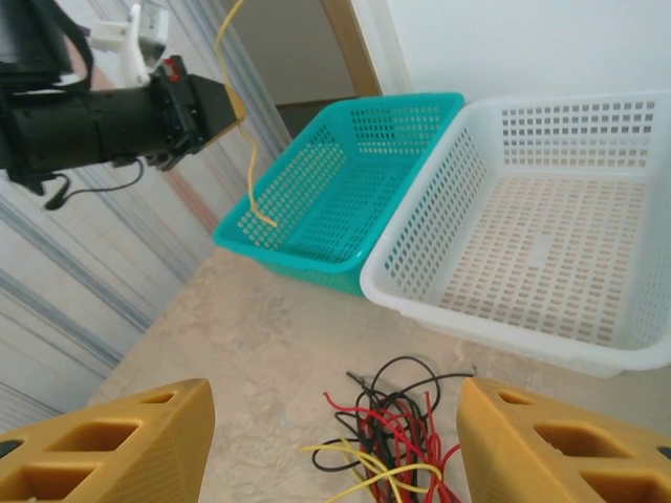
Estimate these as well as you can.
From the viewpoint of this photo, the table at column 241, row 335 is 585mm away.
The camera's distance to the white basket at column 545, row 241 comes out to 483mm.
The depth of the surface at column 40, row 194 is 306mm.
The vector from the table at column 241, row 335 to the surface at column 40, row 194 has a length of 335mm.
